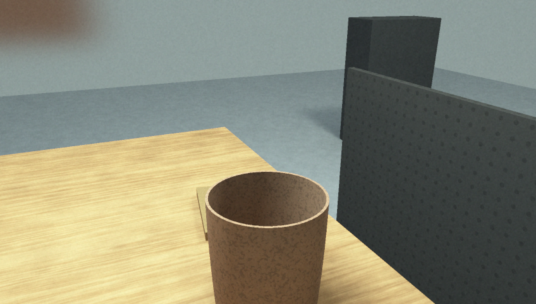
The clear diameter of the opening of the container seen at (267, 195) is 0.116 metres.
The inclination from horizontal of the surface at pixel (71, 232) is 0°.
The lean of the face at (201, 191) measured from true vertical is 89°.
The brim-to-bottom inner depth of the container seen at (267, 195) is 0.115 metres.
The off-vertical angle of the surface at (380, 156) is 0°.
